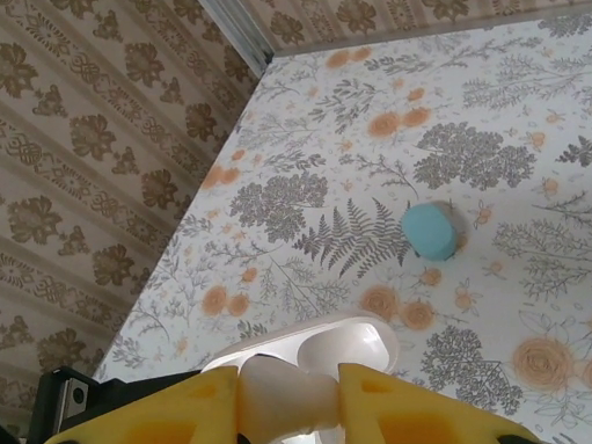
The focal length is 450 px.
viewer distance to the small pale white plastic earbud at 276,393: 8.7 centimetres
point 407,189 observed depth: 50.3 centimetres
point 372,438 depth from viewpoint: 6.5 centimetres
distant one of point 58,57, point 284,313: point 58,57
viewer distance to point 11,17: 54.1 centimetres
